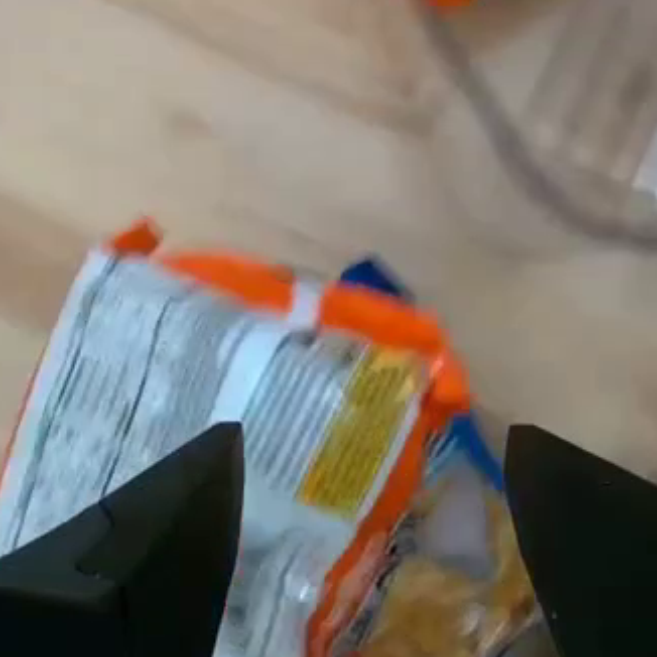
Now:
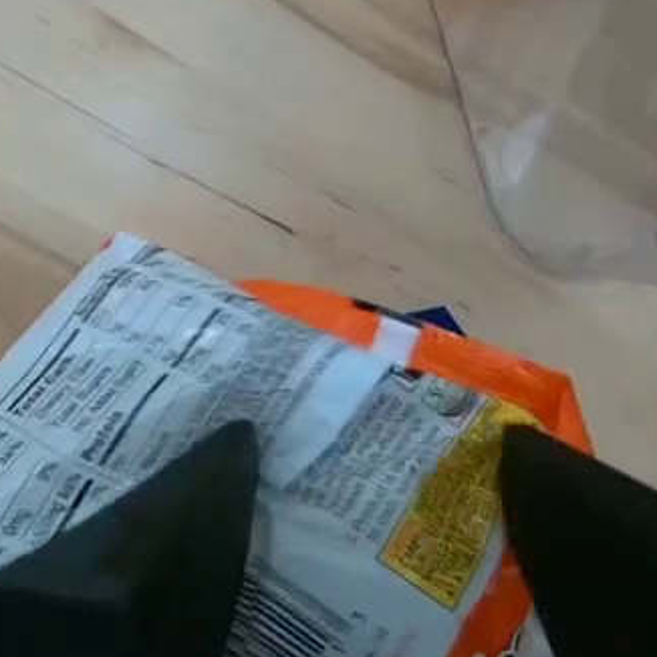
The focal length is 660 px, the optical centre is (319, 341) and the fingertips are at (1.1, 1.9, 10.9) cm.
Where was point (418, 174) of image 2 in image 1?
[399, 192]
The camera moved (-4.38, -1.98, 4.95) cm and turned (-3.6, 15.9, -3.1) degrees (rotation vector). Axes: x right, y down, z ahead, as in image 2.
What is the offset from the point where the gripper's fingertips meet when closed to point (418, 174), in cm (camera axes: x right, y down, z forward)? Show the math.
Same point in image 1: (399, 192)
Lens distortion: small
Corrected for the turn = (399, 192) rotated by (3.6, -15.9, 3.1) degrees = (224, 147)
Parallax in x = 224 − 418 = -194 px
Pixels from centre = 224 − 319 = -95 px
Depth = (focal length × move right − pixels from centre × move ahead) / parallax = (660 × (-4.38) − (-95) × 4.95) / (-194) = (-2890.8 − (-470.25)) / (-194) = -2420.55 / (-194) = 12.5 cm
Right of the camera = (x − centre x) × depth / focal length = (418 − 319) × 12.5 / 660 = 1.9 cm
Down from the camera = (y − centre y) × depth / focal length = (174 − 341) × 12.5 / 660 = -3.2 cm
Offset = (right, down, depth) − fingertips = (1.9, -3.2, 12.5) − (1.1, 1.9, 10.9) = (0.8, -5.1, 1.6) cm
If I closed now, would that point be between the fingertips? no
